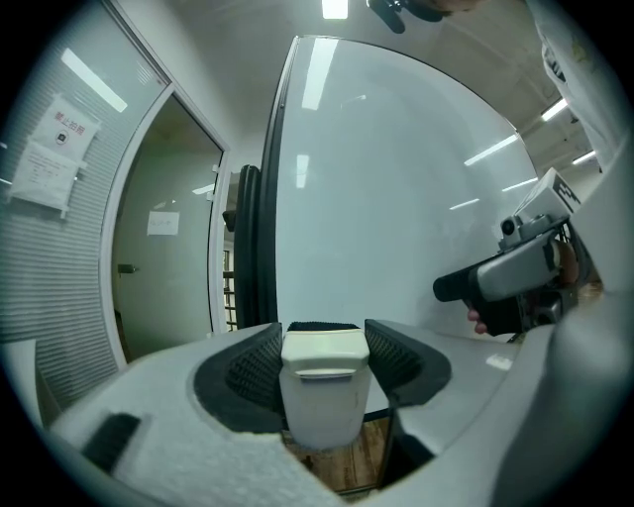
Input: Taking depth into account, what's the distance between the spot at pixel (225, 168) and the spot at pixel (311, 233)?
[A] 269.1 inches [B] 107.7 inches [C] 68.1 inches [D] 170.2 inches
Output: C
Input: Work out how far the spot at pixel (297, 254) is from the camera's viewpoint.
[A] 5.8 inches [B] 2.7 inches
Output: A
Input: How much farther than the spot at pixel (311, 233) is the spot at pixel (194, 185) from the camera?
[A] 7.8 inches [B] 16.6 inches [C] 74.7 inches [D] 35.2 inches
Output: D
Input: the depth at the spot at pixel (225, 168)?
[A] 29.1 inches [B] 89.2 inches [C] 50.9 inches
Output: C
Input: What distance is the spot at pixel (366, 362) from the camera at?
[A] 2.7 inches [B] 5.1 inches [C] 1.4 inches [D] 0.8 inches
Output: A
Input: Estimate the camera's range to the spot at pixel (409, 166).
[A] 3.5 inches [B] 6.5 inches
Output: B
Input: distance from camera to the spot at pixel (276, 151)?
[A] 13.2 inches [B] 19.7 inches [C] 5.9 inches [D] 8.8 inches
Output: C
